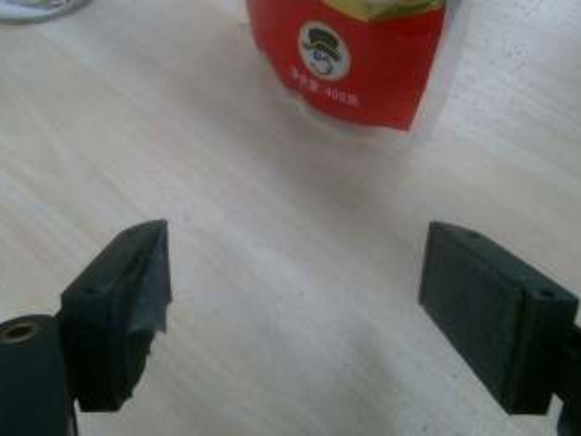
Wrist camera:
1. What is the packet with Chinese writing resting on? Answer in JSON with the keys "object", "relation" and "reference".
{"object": "packet", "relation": "on", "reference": "table"}
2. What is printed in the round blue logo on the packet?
The round logo isn't blue but cream-coloured, and it shows a smiling cartoon face wearing a hat.
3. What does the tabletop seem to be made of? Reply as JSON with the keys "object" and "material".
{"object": "tabletop", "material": "wood or wood-look laminate"}
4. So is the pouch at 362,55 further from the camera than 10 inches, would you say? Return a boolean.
false
